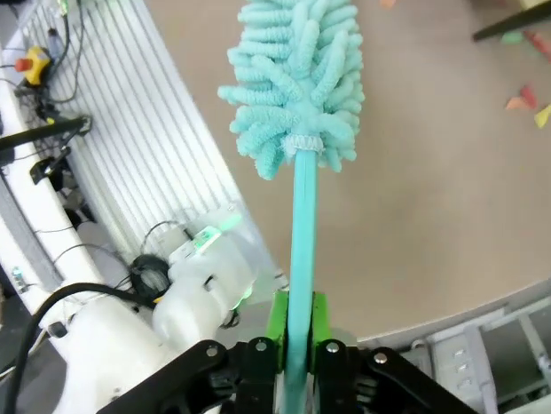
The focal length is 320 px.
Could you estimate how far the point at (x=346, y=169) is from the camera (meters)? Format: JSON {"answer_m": 0.434}
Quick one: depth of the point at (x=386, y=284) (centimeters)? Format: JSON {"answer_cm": 47.9}
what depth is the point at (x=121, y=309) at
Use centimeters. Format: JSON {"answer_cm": 39.7}
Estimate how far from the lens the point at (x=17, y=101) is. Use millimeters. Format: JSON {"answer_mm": 630}
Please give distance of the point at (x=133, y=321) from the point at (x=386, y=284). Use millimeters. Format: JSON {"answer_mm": 385}
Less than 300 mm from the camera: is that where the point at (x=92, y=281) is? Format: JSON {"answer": false}
